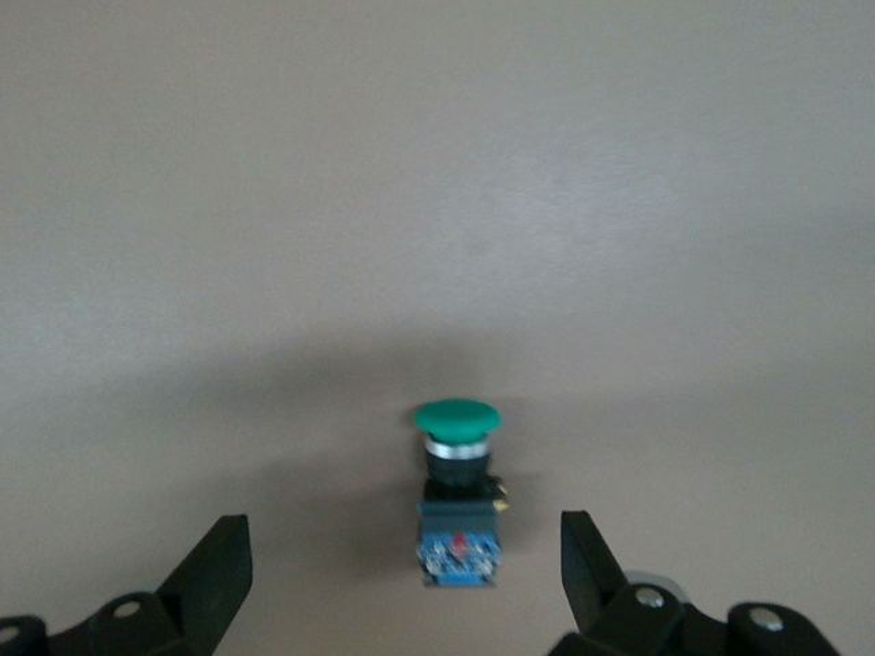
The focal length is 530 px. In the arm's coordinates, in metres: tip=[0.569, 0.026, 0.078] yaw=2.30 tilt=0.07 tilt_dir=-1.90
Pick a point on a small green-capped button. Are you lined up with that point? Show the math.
Small green-capped button: pixel (458, 494)
Spot straight below the gripper: (422, 443)
Error right in the picture: about 0.017 m
Error up in the picture: about -0.017 m
Picture right, in the arm's axes = (cos(yaw), sin(yaw)) = (cos(2.30), sin(2.30)) = (-0.666, 0.746)
Picture up, in the arm's axes = (-sin(yaw), cos(yaw)) = (-0.746, -0.666)
Move = error right * picture right + error up * picture up = 0.017 * (-0.666, 0.746) + (-0.017) * (-0.746, -0.666) = (0.001, 0.024) m
Goal = tip + move = (0.569, 0.026) + (0.001, 0.024) = (0.570, 0.050) m
Length of the move = sqrt(0.001^2 + 0.024^2) = 0.024 m
Lined up (within 0.02 m)? 0.024 >= 0.02, so no
